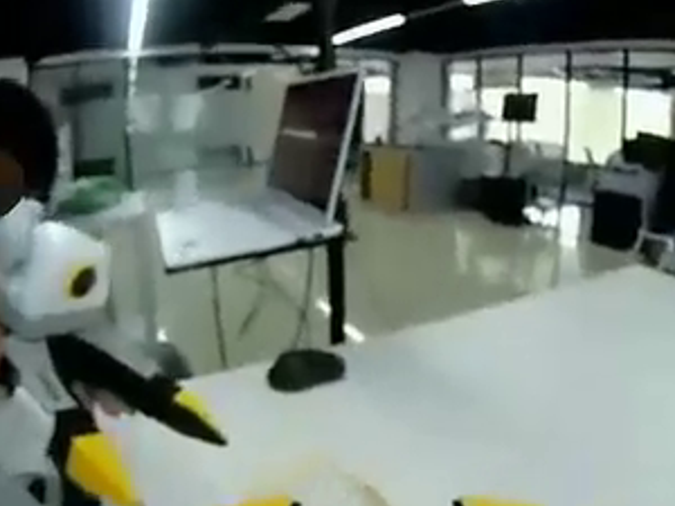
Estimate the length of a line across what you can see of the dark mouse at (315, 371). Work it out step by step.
Actual span ≈ 8.9 cm
Edges: (271, 371), (343, 371)
Apparent span = 343 − 271 = 72 px
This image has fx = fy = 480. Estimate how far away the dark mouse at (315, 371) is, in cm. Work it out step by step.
Depth = focal length × actual span ÷ apparent span = 480 × 8.9 ÷ 72 = 59.3 cm
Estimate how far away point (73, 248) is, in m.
0.258
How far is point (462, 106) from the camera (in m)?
5.453
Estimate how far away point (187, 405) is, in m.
0.289
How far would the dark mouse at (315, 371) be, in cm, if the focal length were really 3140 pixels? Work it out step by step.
Depth = focal length × actual span ÷ apparent span = 3140 × 8.9 ÷ 72 = 388.1 cm
